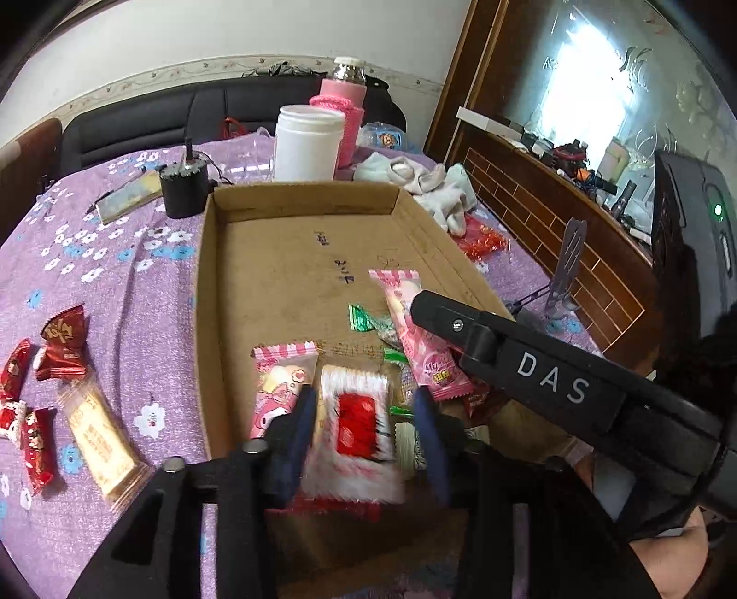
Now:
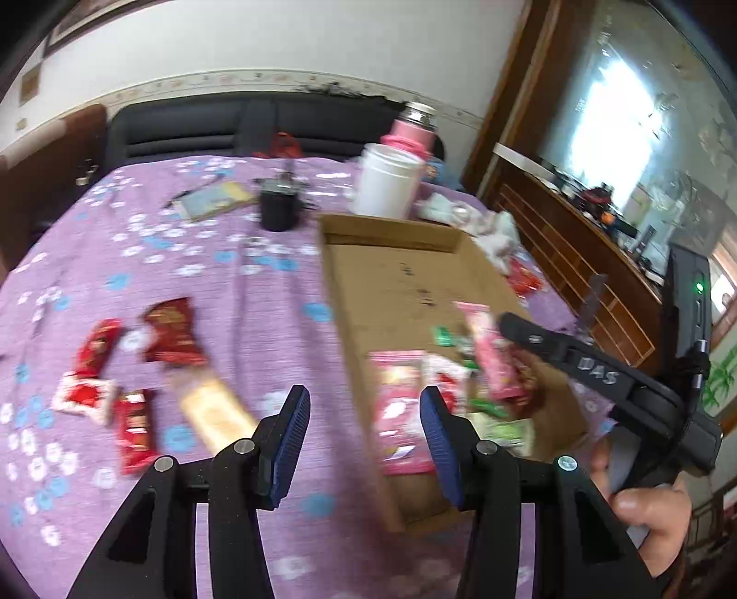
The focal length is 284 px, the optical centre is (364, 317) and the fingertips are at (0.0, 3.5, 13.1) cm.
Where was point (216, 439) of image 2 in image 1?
[94, 460]
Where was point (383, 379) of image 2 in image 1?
[263, 385]
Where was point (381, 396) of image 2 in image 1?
[258, 408]
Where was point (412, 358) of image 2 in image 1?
[306, 353]
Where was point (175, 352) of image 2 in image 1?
[62, 368]
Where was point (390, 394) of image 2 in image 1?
[267, 405]
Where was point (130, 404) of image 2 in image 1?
[28, 425]
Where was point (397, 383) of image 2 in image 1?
[276, 390]
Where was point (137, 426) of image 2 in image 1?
[34, 448]
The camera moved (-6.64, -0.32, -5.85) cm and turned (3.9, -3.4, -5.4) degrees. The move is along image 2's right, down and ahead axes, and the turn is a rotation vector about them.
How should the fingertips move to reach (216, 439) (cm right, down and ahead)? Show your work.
In image 1: (94, 460)
Lens distortion: too large to triangulate
Depth by eye: about 15.3 cm
Right of the camera: about -9.6 cm
Down from the camera: about 7.8 cm
From the fingertips = (right, down, depth) - fingertips = (-9.6, 7.8, 15.3) - (0.0, 3.5, 13.1) = (-9.6, 4.3, 2.2) cm
Between the fingers? no
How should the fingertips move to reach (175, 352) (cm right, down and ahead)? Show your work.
In image 1: (62, 368)
Lens distortion: too large to triangulate
Depth by eye: about 17.5 cm
Right of the camera: about -13.9 cm
Down from the camera: about 2.6 cm
From the fingertips = (right, down, depth) - fingertips = (-13.9, 2.6, 17.5) - (0.0, 3.5, 13.1) = (-13.9, -0.9, 4.4) cm
Between the fingers? no
